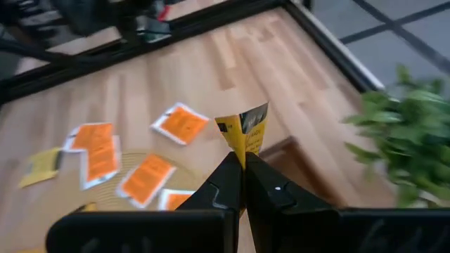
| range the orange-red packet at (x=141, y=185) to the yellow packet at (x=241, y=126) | 12 in. |
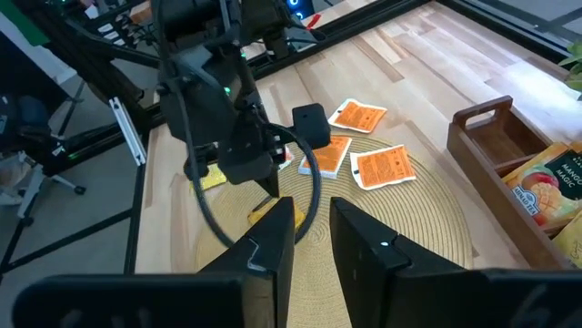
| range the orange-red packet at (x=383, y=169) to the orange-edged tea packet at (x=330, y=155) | 3 in. |
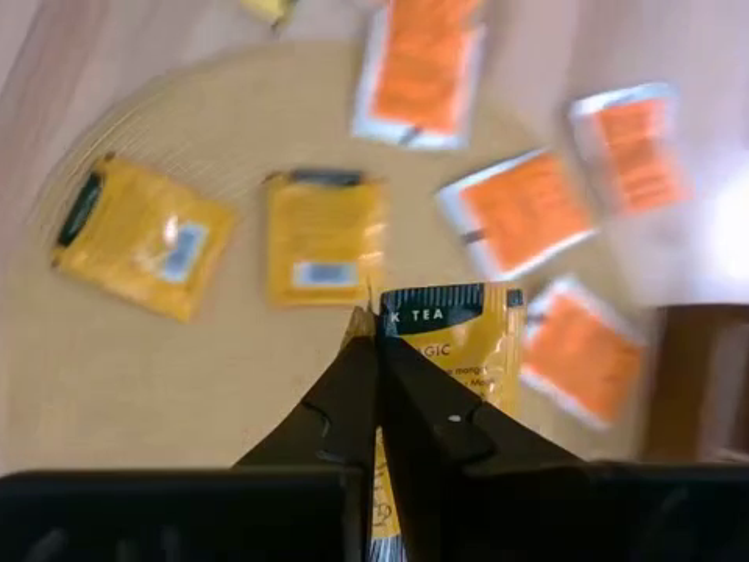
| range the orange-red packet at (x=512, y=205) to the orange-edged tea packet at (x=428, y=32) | 5 in. |
